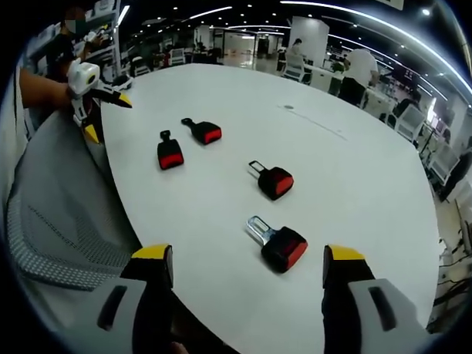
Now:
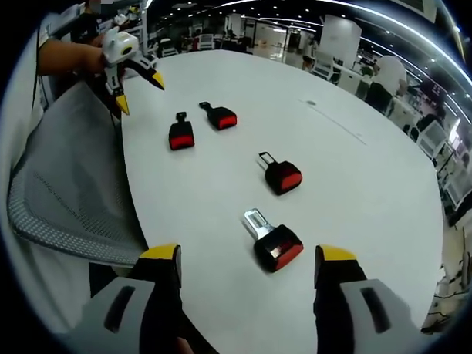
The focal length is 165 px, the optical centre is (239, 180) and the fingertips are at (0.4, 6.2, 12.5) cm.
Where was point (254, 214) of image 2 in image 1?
[256, 221]
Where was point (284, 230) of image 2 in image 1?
[287, 232]
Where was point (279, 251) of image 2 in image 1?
[286, 251]
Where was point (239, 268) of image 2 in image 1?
[248, 272]
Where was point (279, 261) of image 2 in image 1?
[289, 262]
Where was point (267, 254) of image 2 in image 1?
[275, 256]
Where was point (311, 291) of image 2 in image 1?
[320, 289]
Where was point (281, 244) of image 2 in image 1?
[287, 245]
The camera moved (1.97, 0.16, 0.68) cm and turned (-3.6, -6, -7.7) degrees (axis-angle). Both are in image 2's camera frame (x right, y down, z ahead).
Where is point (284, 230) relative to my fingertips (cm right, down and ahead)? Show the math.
Same point in image 1: (287, 232)
Lens distortion: too large to triangulate
Estimated depth ≈ 20.1 cm
Right of the camera ≈ 5.7 cm
Down from the camera ≈ 6.5 cm
From the fingertips = (right, down, depth) − fingertips = (5.7, 6.5, 20.1) − (0.4, 6.2, 12.5) = (5.3, 0.3, 7.6) cm
Between the fingers? no
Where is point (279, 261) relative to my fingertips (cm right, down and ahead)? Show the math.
Same point in image 1: (289, 262)
Lens distortion: significant, but it mostly cancels in the depth
With the camera's turn undone = (289, 262) rotated by (3.6, 6, 7.7) degrees = (296, 259)
Parallax in x = 296 − 279 = 17 px
Pixels from centre = 296 − 239 = 57 px
Depth = (focal length × move right − pixels from centre × move ahead) / parallax = (165 × 1.97 − 57 × 0.68) / 17 = (325.05 − 38.76) / 17 = 286.29 / 17 = 16.8 cm
Right of the camera ≈ 4.5 cm
Down from the camera ≈ 9.2 cm
From the fingertips = (right, down, depth) − fingertips = (4.5, 9.2, 16.8) − (0.4, 6.2, 12.5) = (4.1, 3.0, 4.3) cm
Between the fingers? no
